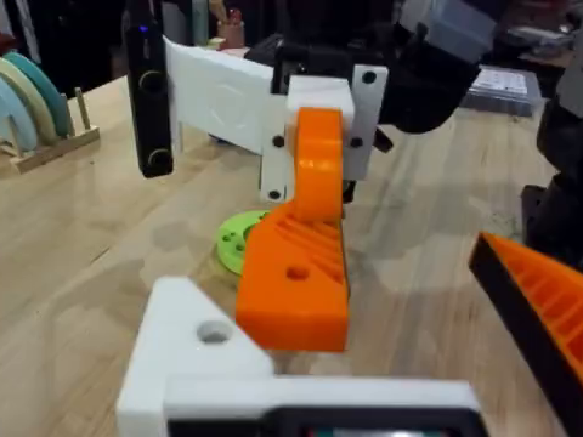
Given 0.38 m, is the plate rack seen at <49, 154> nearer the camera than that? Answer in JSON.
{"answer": false}

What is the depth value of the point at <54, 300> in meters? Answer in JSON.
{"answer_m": 0.369}

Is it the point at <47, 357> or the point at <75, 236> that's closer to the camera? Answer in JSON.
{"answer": "point at <47, 357>"}

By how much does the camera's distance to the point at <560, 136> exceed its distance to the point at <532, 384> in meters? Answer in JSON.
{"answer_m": 0.057}

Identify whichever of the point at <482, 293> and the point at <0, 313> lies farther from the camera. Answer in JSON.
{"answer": "point at <482, 293>"}

